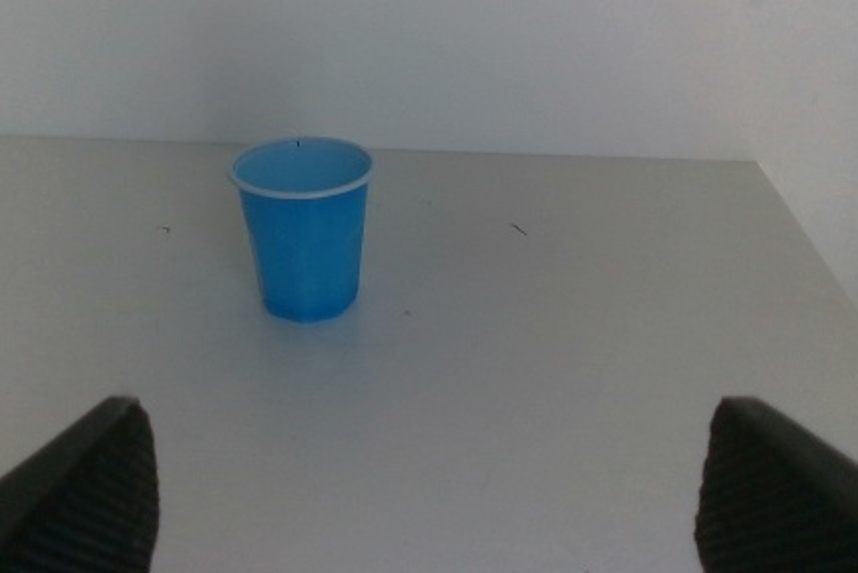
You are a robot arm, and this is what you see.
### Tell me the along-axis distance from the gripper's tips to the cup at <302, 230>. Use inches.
11.3 in ahead.

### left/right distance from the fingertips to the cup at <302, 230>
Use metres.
0.044 m left to line up with the cup at <302, 230>.

